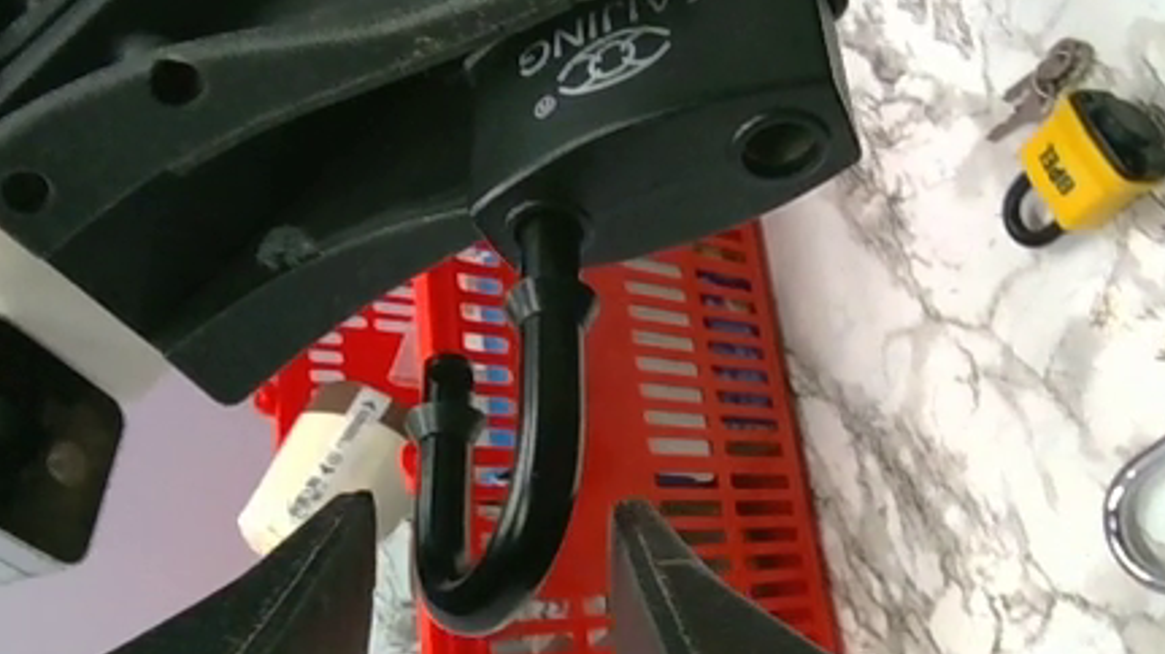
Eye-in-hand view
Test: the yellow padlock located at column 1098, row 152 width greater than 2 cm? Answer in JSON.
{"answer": true}

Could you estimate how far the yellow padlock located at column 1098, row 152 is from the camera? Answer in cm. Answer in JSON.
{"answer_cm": 40.2}

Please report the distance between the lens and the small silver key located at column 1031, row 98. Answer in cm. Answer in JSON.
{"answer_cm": 46.3}

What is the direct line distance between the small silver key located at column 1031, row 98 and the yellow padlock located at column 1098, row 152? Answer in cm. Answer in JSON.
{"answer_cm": 7.2}

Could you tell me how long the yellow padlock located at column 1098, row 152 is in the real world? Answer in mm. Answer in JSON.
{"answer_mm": 69}

